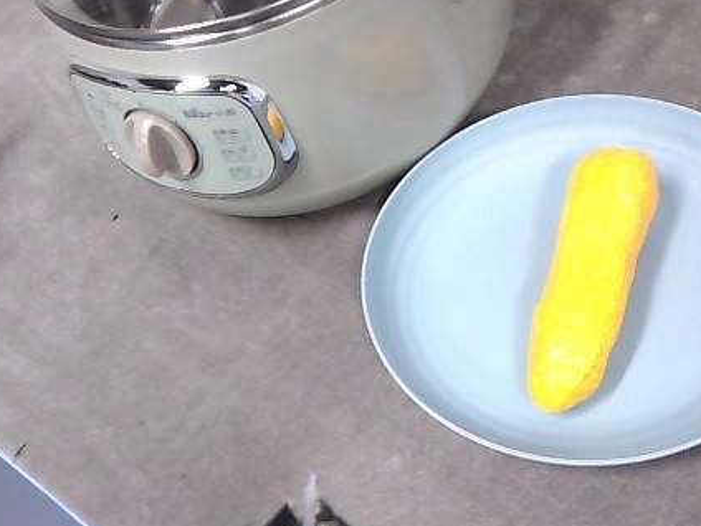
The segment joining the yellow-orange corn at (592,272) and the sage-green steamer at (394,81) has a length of 126 mm.
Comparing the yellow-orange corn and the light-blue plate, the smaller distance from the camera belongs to the yellow-orange corn.
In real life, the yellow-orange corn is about 129 mm long.
